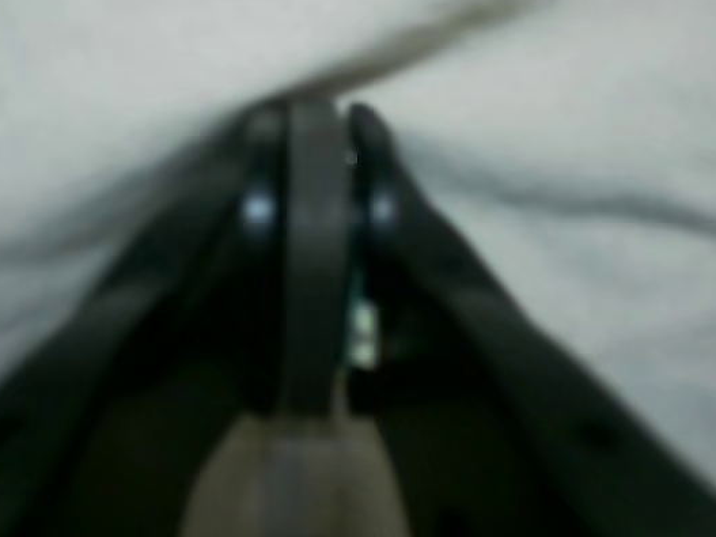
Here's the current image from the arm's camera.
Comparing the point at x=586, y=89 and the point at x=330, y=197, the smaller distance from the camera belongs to the point at x=330, y=197.
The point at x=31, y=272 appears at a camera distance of 11.7 centimeters.
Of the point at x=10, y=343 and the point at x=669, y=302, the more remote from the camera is the point at x=669, y=302.
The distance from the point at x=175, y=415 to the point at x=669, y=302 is 10.4 centimeters.
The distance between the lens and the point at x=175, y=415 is 8.4 centimeters.
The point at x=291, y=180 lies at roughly 9.8 centimeters from the camera.
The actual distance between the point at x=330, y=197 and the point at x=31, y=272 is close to 5.4 centimeters.
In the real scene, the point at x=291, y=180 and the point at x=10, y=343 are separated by 5.9 centimeters, point to point.
